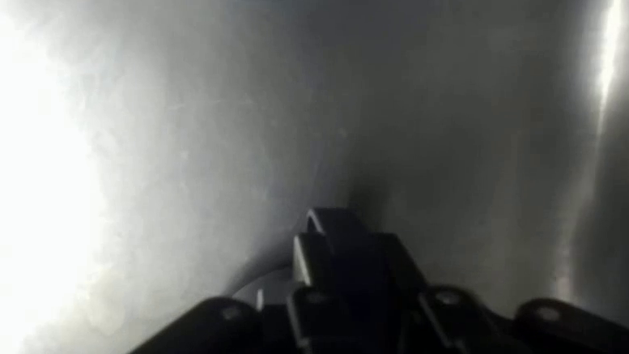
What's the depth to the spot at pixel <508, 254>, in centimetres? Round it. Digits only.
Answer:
24
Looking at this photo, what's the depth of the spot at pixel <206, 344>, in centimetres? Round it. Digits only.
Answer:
11
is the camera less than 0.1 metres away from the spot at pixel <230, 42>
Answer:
no
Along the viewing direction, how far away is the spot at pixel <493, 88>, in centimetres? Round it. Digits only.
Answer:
22
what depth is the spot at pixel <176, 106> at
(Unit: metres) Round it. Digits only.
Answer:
0.22
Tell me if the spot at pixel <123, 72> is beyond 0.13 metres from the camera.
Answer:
yes
